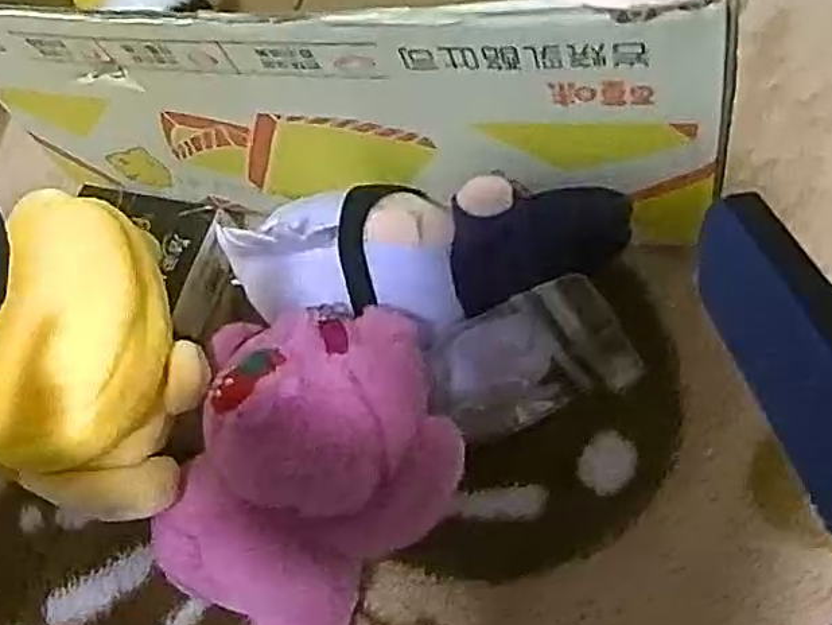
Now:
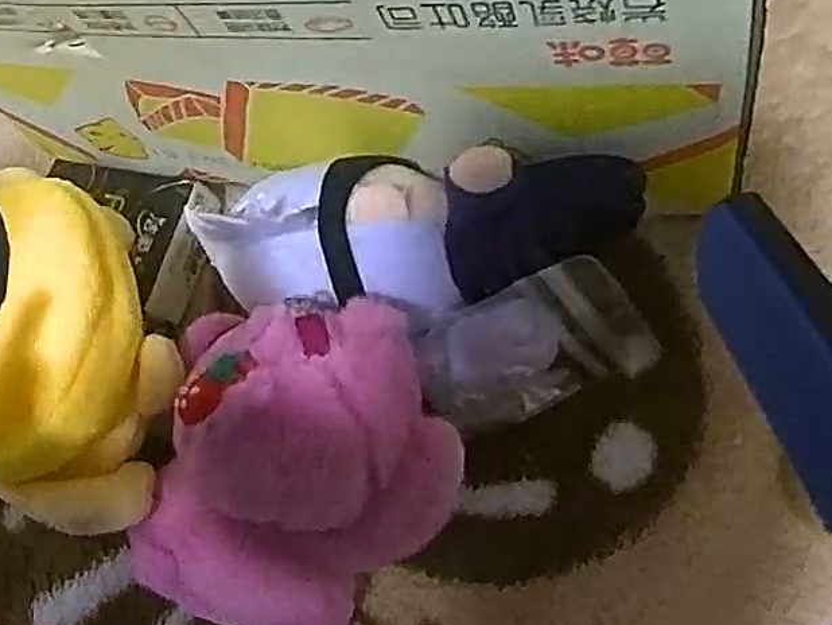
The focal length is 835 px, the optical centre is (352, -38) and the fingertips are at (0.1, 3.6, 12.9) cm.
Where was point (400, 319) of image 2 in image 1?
[411, 327]
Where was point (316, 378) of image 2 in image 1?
[337, 374]
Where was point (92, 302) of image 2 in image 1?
[128, 309]
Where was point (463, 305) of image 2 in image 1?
[465, 318]
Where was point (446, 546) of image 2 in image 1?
[443, 544]
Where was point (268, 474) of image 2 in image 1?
[290, 462]
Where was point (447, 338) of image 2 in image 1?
[449, 351]
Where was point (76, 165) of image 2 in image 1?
[102, 190]
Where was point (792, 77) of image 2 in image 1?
[767, 124]
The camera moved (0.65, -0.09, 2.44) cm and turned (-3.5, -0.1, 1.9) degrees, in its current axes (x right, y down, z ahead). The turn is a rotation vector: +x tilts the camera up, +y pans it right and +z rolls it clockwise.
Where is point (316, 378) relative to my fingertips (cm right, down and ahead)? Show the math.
In image 1: (337, 374)
Lens distortion: noticeable, but triangulation still works here
Corrected for the turn = (337, 374) rotated by (3.5, 0.1, -1.9) degrees = (351, 313)
Shift in y = 313 - 378 = -65 px
Pixels from centre = 313 - (-38) = 351 px
Depth = (focal length * move down - pixels from centre * move ahead) / shift = (835 * (-0.09) - 351 * 2.44) / (-65) = (-75.15 - 856.44) / (-65) = -931.59 / (-65) = 14.3 cm
Right of the camera ~ -0.7 cm
Down from the camera ~ 7.8 cm
From the fingertips = (right, down, depth) - fingertips = (-0.7, 7.8, 14.3) - (0.1, 3.6, 12.9) = (-0.8, 4.2, 1.4) cm
Between the fingers? no
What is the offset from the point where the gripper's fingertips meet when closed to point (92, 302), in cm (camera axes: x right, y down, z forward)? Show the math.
In image 1: (128, 309)
Lens distortion: too large to triangulate
Depth by eye ~ 17.7 cm
Right of the camera ~ -6.1 cm
Down from the camera ~ 7.9 cm
From the fingertips = (right, down, depth) - fingertips = (-6.1, 7.9, 17.7) - (0.1, 3.6, 12.9) = (-6.2, 4.3, 4.8) cm
Between the fingers? no
